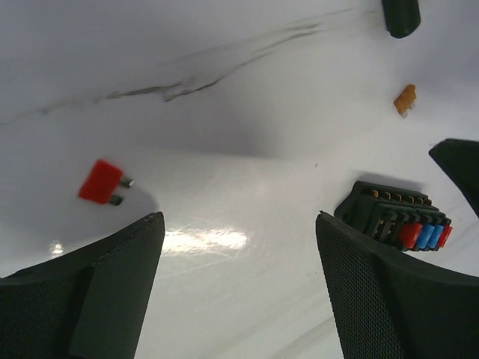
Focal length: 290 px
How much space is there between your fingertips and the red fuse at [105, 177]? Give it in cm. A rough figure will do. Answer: Something like 6cm.
